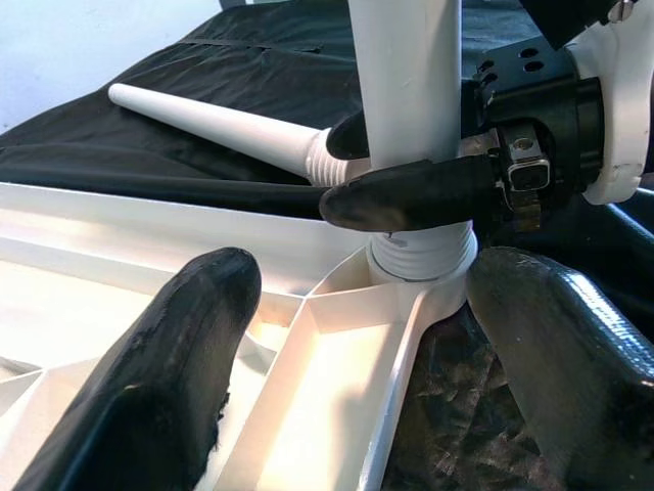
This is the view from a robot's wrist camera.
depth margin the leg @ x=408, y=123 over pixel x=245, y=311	4.8 cm
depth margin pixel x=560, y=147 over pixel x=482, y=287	3.3 cm
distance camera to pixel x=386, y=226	15.4 cm
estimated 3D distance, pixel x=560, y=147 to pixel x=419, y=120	4.5 cm
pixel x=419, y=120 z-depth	14.0 cm
